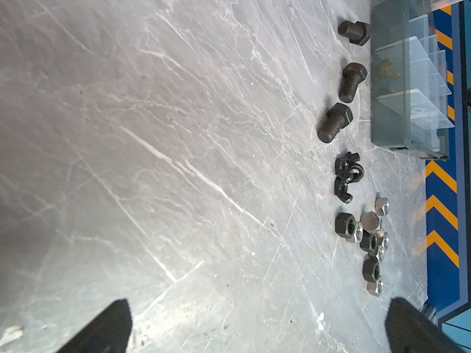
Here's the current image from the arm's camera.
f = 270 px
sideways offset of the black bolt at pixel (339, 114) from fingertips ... 0.09 meters right.
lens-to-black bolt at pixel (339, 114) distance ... 0.28 meters.
